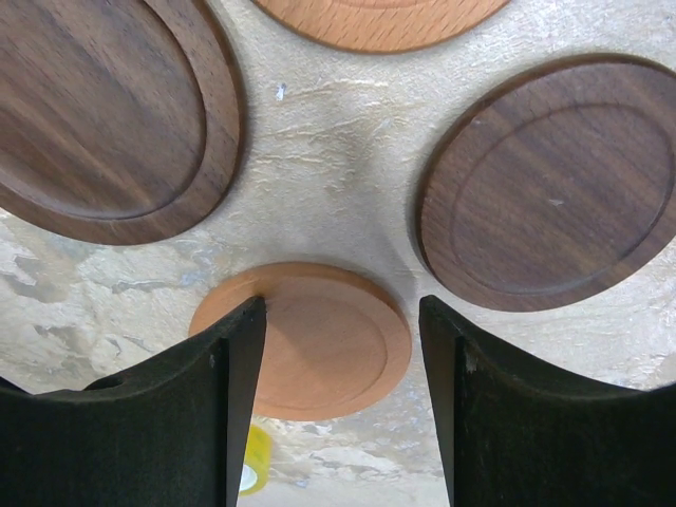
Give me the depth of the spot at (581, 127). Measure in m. 0.117
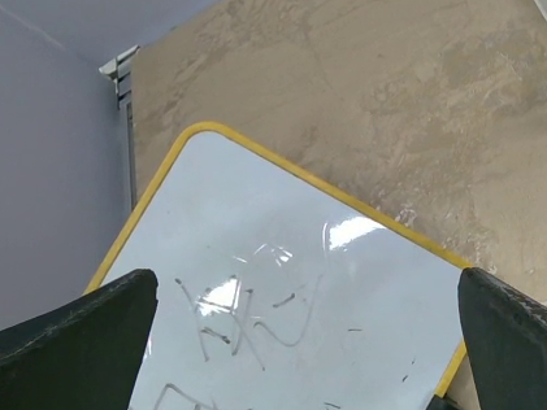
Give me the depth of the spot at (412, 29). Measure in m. 0.416
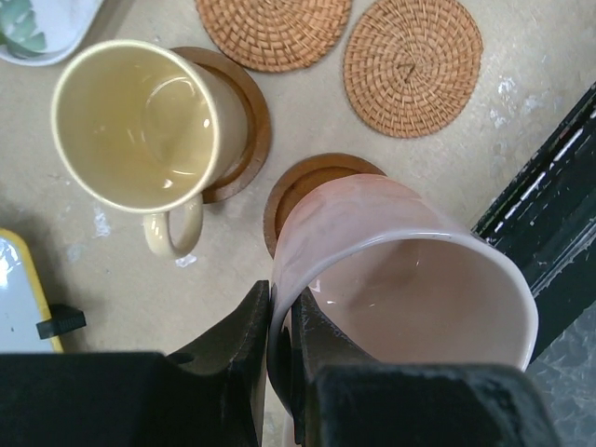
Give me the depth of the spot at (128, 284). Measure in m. 0.302
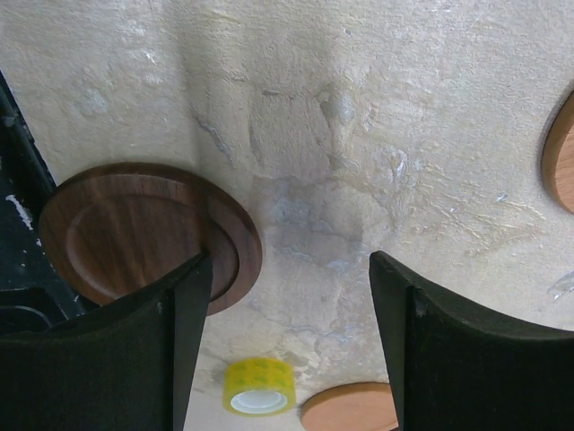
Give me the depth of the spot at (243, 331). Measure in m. 0.201
